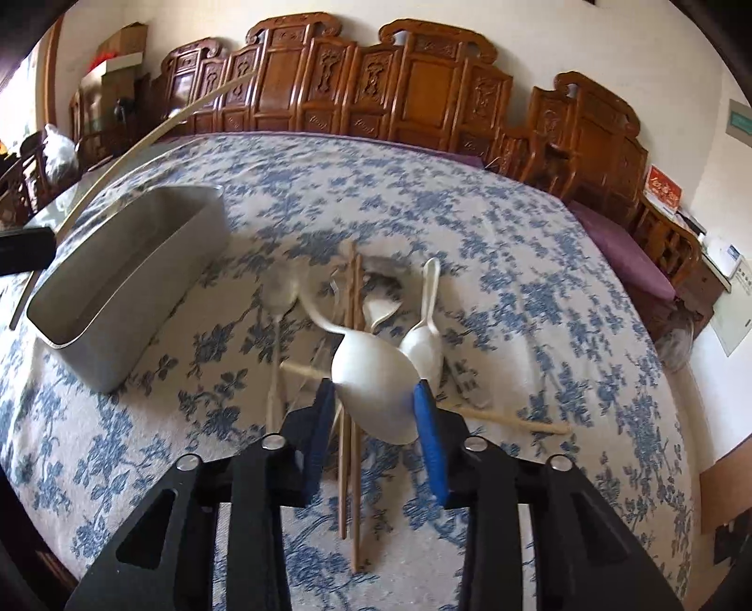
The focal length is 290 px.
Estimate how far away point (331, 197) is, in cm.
34.9
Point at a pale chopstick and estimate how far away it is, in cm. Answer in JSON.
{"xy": [160, 130], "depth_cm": 9.1}
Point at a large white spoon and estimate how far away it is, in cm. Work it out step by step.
Pixel: (374, 378)
Opposite edges: (331, 371), (393, 346)
Size in pixels = √((393 − 331)² + (371 − 346)²) = 67 px
Actual size ≈ 3.0 cm
Depth = focal length × actual size ÷ size in pixels = 290 × 3.0 ÷ 67 = 13.0 cm
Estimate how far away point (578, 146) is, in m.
0.896
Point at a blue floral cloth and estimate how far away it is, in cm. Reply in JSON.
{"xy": [534, 312], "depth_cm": 24.5}
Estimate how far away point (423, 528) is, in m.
0.118
